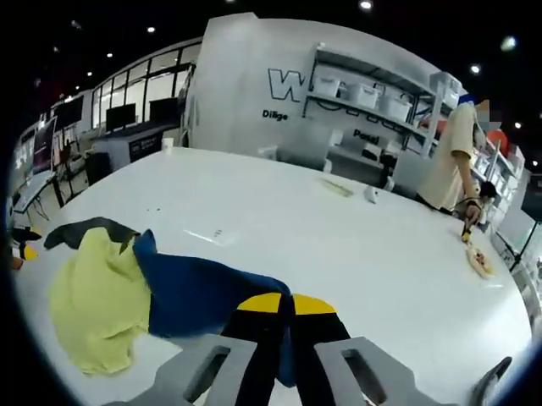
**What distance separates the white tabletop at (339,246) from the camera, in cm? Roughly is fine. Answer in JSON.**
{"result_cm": 42}

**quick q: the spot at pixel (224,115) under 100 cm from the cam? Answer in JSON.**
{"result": false}

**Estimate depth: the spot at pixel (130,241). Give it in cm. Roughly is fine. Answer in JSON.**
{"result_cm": 30}

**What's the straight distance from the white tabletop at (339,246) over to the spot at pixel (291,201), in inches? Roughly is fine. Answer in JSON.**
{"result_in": 9}

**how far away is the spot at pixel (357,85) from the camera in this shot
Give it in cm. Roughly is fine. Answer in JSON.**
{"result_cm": 143}

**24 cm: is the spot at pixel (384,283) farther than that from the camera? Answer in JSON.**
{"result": true}

